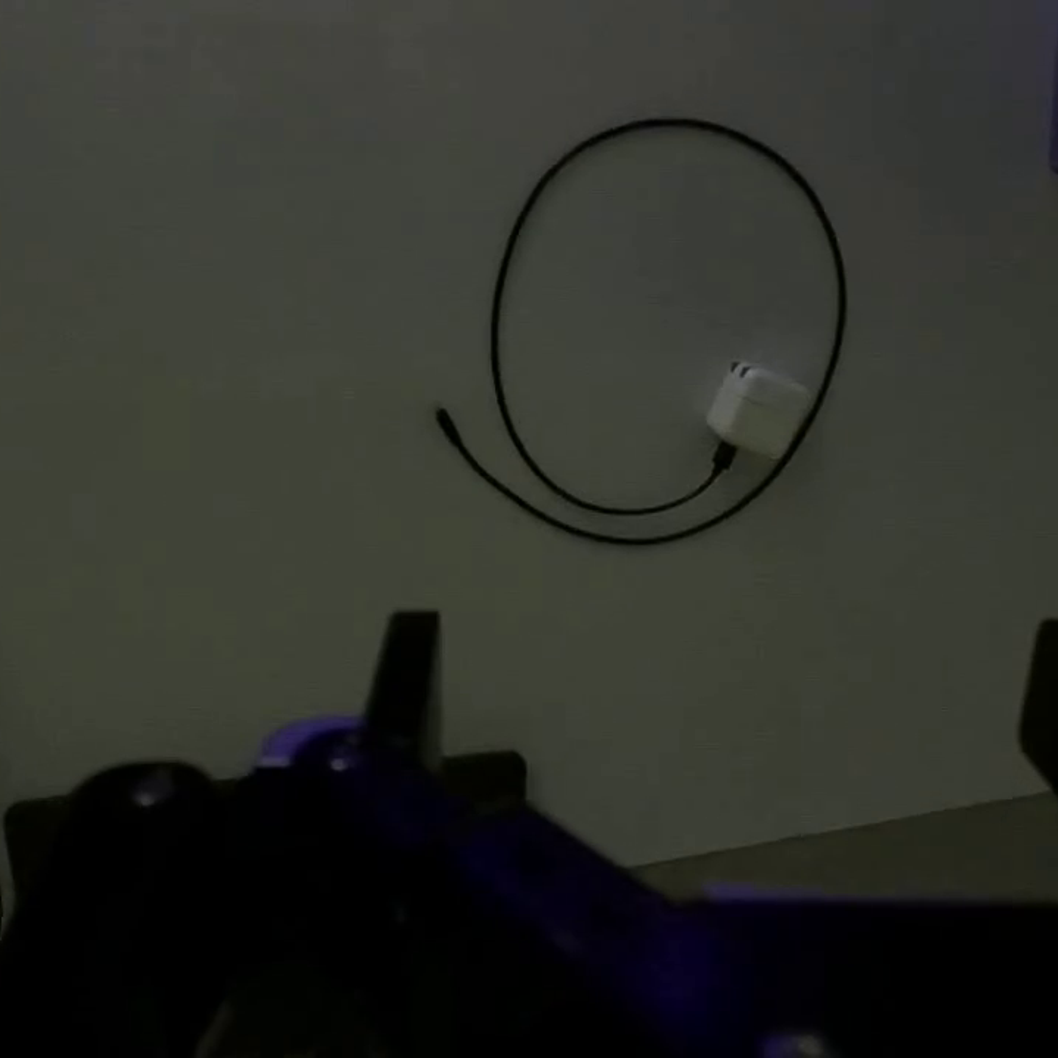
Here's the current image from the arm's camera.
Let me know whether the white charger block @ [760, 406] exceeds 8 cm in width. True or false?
false
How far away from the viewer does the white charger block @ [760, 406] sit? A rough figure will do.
Depth: 0.63 m.
